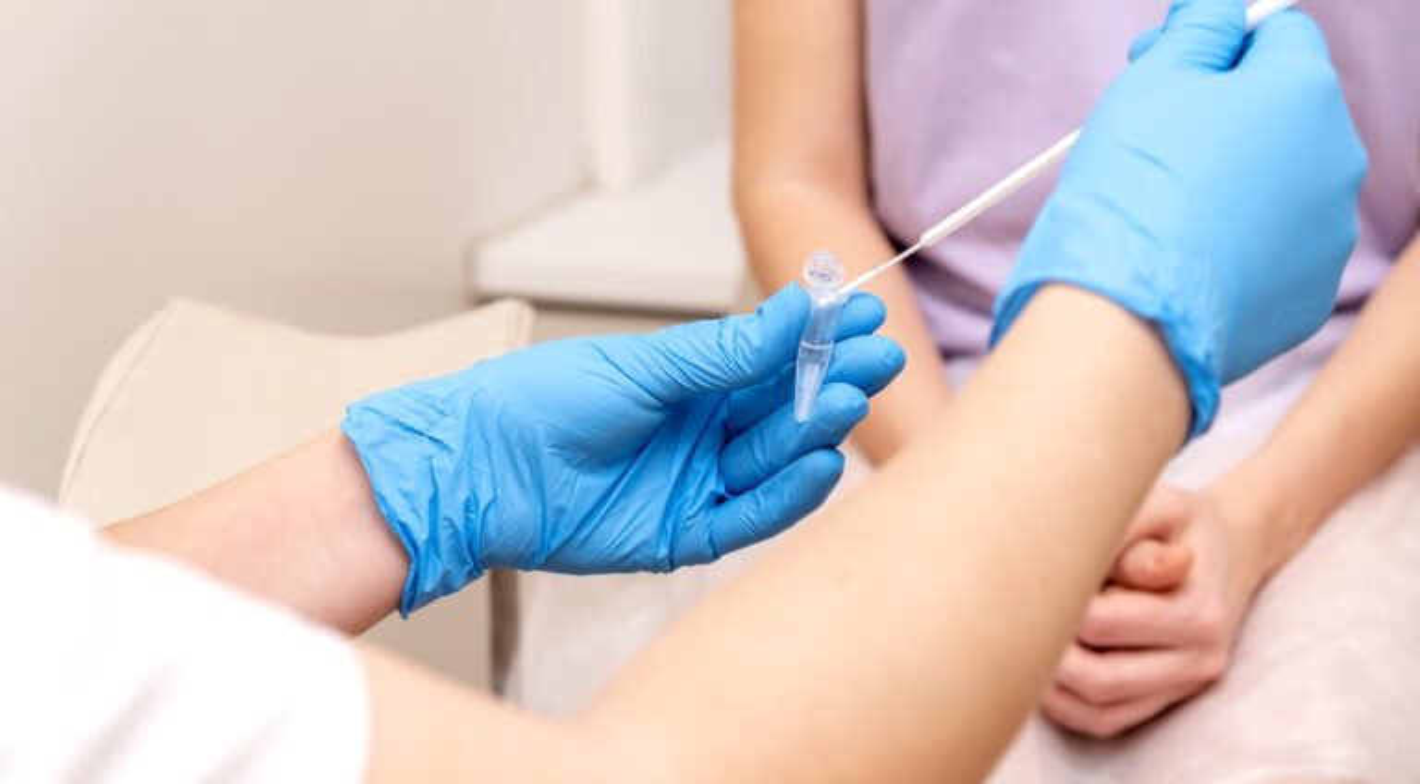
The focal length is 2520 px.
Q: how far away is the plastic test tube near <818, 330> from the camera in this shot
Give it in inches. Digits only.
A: 29
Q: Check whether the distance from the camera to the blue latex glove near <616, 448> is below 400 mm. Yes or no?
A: No
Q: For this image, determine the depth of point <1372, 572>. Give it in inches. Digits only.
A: 34
